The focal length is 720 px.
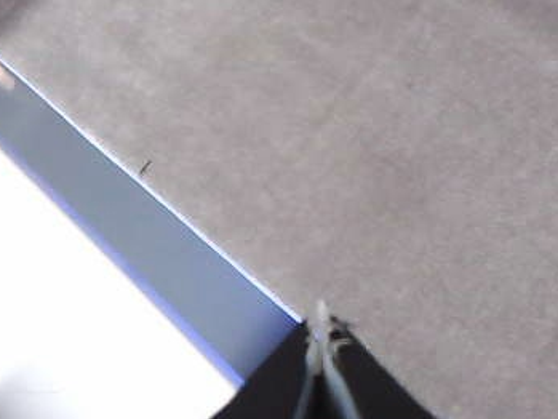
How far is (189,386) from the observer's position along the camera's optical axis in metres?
0.342

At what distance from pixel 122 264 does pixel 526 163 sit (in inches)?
8.26

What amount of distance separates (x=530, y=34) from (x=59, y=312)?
272 millimetres

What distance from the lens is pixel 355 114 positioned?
0.352 metres

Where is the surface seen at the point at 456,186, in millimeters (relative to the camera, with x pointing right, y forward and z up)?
(80, 319, 10)

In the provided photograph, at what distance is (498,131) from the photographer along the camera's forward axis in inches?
12.55

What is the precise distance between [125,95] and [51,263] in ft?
0.335

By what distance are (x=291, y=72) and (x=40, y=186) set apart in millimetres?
161

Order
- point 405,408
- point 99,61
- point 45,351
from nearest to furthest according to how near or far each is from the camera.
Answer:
point 405,408, point 45,351, point 99,61

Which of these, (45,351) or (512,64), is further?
(45,351)

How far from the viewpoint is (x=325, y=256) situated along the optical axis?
0.336 m

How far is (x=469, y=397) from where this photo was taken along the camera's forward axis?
0.290 metres

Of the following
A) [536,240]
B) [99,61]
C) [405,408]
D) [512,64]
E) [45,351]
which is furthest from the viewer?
[99,61]

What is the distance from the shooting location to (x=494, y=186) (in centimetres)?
31.2

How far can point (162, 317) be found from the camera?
1.181 feet

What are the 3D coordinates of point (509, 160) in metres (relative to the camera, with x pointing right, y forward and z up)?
(0.102, 0.313, 0.022)

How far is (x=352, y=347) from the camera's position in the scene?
11.8 centimetres

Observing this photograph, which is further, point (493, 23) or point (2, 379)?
point (2, 379)

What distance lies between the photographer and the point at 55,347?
0.379 meters

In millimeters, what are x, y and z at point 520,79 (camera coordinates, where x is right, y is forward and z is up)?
(110, 322, 59)

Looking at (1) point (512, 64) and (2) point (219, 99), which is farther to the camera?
(2) point (219, 99)

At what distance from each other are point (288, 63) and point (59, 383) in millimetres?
200

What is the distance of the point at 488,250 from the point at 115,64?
244 millimetres
